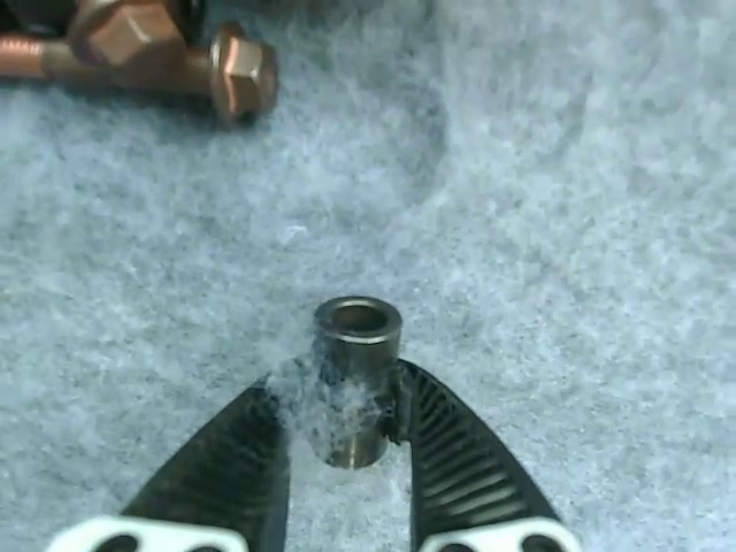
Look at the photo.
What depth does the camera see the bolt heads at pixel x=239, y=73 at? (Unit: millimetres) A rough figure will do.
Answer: 104 mm.
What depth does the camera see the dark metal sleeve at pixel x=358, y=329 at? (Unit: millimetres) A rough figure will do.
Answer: 110 mm.
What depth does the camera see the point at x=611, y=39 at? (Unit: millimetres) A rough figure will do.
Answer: 113 mm.
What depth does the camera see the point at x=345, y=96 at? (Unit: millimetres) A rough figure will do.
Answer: 116 mm.
